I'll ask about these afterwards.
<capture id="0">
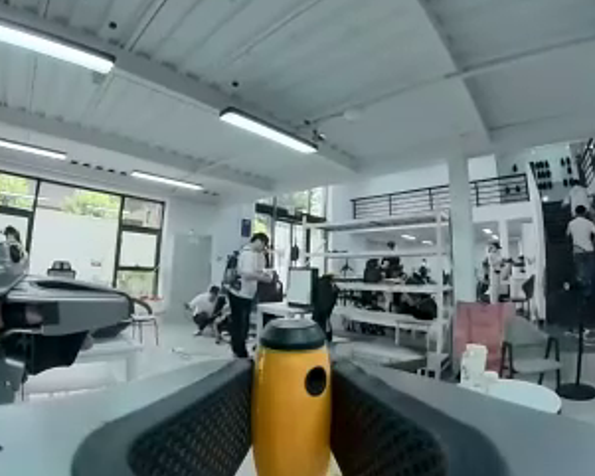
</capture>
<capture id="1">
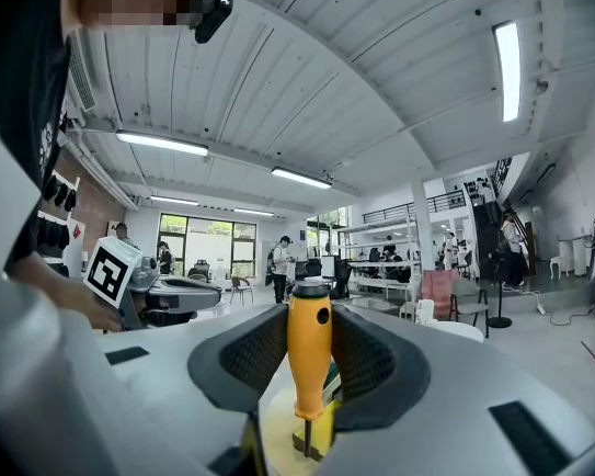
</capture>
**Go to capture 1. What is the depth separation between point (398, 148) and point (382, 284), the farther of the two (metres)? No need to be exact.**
approx. 0.7 m

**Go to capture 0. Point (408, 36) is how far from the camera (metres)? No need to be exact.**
approx. 1.9 m

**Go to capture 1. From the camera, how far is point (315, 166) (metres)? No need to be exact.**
approx. 3.1 m

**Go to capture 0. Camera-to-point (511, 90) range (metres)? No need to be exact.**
approx. 2.4 m

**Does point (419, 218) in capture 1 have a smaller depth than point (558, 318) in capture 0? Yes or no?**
yes

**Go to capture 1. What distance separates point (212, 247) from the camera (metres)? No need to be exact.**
approx. 5.9 m

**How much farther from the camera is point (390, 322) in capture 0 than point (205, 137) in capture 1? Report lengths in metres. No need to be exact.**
1.2 m

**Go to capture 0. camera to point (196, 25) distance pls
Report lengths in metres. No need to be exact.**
approx. 1.8 m

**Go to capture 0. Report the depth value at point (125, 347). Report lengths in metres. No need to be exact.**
approx. 1.4 m

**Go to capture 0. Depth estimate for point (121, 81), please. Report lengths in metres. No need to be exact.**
approx. 2.5 m

